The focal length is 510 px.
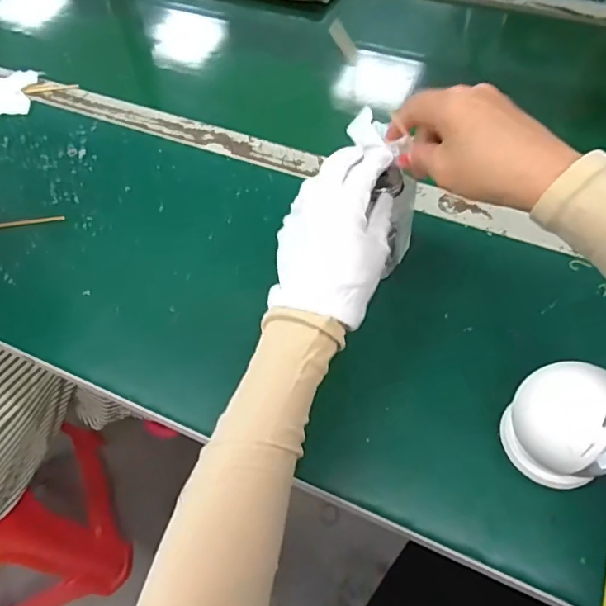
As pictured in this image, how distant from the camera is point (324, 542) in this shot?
104.3cm

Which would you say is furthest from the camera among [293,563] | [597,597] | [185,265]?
[293,563]

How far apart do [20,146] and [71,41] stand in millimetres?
895

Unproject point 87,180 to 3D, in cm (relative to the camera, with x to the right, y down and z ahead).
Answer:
(-25.0, -14.0, 58.6)

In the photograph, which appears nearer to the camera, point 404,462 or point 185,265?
point 404,462

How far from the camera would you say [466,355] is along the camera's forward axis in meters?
0.437

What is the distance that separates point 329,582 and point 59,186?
2.933 feet

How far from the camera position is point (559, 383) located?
0.344 m

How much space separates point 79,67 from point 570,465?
1461mm

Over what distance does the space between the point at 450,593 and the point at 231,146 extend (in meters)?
0.537

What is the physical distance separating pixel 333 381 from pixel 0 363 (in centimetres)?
45.1

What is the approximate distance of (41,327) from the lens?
1.543 ft

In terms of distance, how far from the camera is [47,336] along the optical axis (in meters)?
0.465

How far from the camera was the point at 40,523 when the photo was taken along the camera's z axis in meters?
0.797

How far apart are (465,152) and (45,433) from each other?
648 millimetres

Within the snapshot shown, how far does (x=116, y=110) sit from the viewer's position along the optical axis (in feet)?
2.161

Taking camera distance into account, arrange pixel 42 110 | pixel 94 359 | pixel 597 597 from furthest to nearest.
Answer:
pixel 42 110
pixel 94 359
pixel 597 597

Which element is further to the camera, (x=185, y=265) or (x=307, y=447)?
(x=185, y=265)

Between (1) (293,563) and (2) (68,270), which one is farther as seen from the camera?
(1) (293,563)

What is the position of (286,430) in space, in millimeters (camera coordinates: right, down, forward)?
(-10, 80, 312)

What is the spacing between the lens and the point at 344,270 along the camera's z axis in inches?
13.60

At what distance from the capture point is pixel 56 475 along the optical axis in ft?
3.831

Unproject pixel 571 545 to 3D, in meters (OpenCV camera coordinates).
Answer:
(0.188, 0.170, 0.351)
